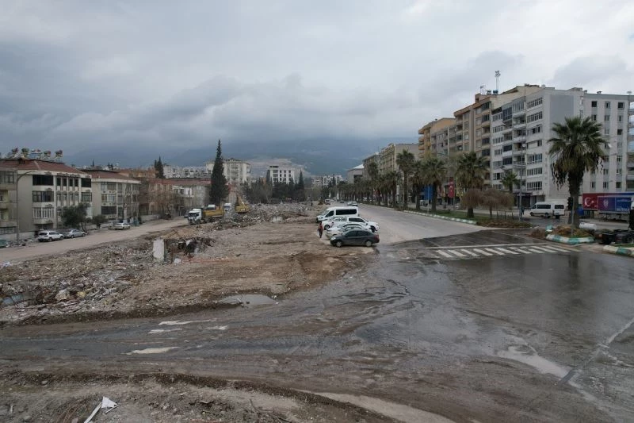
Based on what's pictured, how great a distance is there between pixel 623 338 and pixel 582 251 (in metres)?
18.6

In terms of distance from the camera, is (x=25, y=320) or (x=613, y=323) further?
(x=25, y=320)

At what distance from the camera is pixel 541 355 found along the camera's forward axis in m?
8.50

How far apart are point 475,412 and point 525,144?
271ft

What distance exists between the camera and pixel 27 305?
15.2m

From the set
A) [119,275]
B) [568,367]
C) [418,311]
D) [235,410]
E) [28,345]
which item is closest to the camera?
[235,410]

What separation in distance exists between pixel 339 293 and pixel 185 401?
8.93 m

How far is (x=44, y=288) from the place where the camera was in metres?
17.8

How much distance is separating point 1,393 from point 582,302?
14972mm

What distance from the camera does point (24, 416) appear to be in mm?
6461

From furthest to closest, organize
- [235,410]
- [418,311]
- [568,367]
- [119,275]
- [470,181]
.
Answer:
[470,181] > [119,275] > [418,311] > [568,367] > [235,410]

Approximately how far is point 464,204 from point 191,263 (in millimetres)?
39124

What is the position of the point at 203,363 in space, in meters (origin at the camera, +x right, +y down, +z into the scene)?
(-2.31, 3.08, 8.27)

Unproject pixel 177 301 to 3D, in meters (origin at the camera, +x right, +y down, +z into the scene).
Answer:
(-4.84, 3.14, 14.14)

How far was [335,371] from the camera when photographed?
7.74 m

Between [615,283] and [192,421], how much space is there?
1636 centimetres

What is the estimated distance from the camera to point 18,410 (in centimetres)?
665

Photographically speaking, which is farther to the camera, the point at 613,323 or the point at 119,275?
the point at 119,275

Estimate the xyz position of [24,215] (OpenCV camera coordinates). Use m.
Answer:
(-41.13, 0.56, 57.28)

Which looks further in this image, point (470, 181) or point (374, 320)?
point (470, 181)

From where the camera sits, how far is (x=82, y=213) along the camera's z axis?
202 ft

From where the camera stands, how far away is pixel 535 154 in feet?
246

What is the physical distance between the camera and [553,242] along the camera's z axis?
99.8ft
